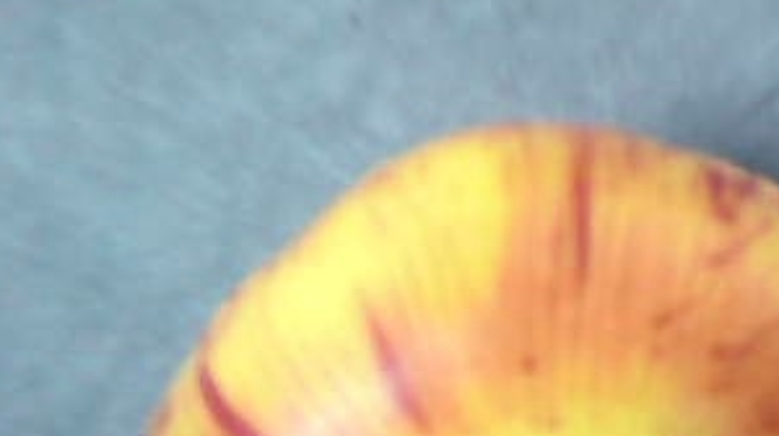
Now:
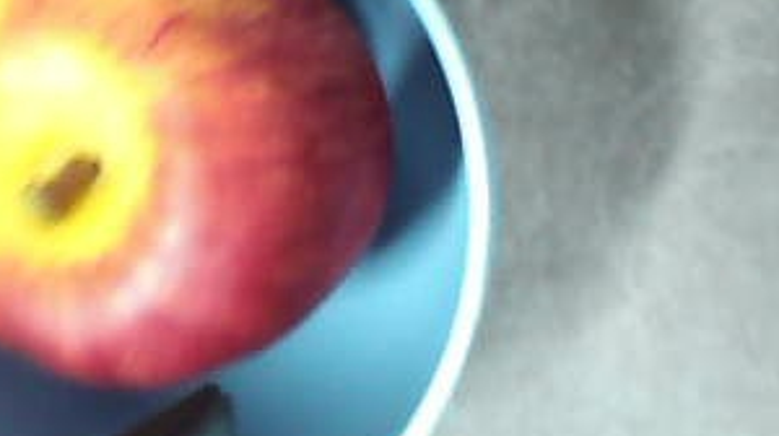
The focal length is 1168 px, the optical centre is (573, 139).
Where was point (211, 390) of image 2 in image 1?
on the gripper
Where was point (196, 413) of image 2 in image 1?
on the gripper
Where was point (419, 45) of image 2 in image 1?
out of view
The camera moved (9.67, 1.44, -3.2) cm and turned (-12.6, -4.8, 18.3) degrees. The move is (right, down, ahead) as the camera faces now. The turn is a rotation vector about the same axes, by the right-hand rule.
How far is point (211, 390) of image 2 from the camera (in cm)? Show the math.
Match in image 1: it moves with the camera, so can't triangulate
Depth: about 12.0 cm
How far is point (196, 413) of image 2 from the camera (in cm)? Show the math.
Match in image 1: it moves with the camera, so can't triangulate
Depth: about 11.3 cm
